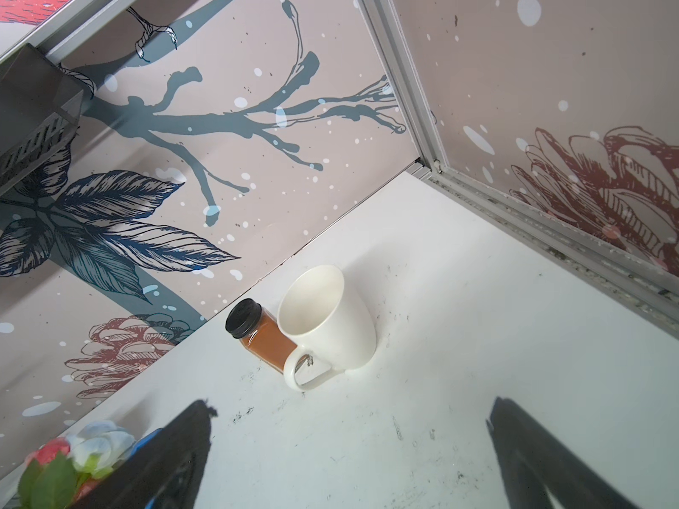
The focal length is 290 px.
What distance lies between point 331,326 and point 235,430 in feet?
0.726

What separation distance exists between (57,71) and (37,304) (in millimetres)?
392

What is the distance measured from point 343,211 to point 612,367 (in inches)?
18.61

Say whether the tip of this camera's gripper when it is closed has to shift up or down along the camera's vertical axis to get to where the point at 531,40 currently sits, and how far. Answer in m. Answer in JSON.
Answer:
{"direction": "up", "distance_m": 0.230}

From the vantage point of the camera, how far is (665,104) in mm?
186

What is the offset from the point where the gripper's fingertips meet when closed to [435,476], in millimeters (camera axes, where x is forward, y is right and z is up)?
(136, 74, -120)

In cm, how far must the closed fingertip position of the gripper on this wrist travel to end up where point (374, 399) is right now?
22.7

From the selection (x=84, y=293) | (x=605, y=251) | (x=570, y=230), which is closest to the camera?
(x=605, y=251)

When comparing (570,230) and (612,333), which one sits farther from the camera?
(570,230)

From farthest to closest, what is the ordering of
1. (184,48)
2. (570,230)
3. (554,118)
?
(184,48) > (570,230) > (554,118)

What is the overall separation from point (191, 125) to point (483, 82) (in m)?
0.434

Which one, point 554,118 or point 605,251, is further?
point 605,251

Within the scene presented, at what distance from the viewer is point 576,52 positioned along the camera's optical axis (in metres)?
0.217

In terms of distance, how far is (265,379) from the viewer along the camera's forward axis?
0.403 metres

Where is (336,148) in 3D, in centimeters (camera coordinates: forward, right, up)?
(54.1, -0.4, 18.8)

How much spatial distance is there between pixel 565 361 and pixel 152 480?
28.6 centimetres

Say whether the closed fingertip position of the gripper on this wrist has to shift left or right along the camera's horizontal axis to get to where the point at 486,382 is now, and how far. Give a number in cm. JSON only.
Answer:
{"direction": "right", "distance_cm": 12.9}

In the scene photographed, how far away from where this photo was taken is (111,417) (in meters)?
0.549

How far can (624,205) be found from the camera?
0.866 ft

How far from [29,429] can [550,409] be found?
0.950 m

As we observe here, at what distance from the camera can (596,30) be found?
0.643 feet

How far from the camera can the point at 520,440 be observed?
0.078 m

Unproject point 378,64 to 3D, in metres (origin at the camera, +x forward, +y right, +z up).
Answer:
(0.487, 0.068, 0.306)

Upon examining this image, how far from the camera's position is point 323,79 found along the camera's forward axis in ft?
1.573

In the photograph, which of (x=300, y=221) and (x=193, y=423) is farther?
(x=300, y=221)

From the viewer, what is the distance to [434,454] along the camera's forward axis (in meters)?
0.241

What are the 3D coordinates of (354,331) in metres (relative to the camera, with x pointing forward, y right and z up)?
(0.291, 0.016, -0.073)
